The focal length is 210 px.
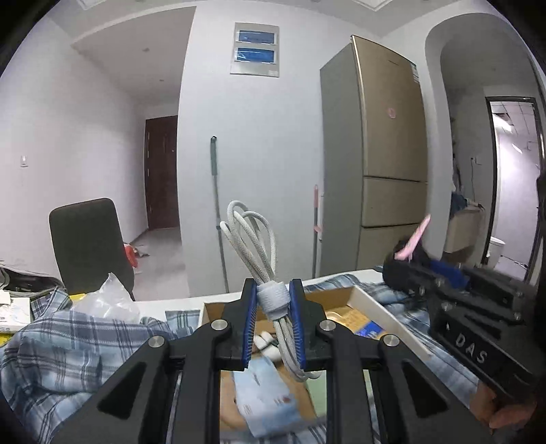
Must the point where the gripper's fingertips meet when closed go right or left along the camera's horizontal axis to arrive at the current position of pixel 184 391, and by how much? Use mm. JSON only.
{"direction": "left", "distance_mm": 24}

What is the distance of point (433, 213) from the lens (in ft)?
3.933

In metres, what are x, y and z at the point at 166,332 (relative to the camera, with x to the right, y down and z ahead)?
(-0.135, 0.130, 0.221)

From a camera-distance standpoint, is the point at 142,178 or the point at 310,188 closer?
the point at 310,188

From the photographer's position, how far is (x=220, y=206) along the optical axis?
1.269m

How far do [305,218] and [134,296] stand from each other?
164.0 centimetres

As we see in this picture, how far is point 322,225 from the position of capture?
1.454 metres

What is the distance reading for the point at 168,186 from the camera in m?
3.470

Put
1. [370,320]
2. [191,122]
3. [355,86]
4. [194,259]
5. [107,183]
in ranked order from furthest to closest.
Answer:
1. [107,183]
2. [194,259]
3. [191,122]
4. [355,86]
5. [370,320]

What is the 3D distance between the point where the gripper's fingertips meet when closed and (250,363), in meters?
0.098

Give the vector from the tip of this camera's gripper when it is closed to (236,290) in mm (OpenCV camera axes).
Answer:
(-252, 385, 1287)

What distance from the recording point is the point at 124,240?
255.0 cm

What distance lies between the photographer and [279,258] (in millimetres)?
1440

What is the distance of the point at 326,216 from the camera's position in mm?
1381

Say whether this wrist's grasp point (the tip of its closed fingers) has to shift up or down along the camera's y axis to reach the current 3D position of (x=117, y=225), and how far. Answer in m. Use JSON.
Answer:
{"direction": "up", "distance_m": 0.059}

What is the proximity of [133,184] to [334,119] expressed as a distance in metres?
3.233

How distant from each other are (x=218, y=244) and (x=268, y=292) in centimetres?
126.0

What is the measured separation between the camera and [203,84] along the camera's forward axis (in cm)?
104.7

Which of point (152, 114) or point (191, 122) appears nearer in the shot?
point (191, 122)

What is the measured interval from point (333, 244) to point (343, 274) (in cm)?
88.9

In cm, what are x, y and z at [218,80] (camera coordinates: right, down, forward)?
(-34.8, -95.7, 106.1)

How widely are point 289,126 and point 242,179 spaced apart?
46.9 cm

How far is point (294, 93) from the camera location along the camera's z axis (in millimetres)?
1185

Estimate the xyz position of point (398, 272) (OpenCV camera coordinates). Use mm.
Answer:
(94, 31, 134)

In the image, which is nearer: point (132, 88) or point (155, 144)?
point (132, 88)

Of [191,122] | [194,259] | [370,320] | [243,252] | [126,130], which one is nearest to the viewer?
[243,252]

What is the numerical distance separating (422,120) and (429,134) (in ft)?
1.031
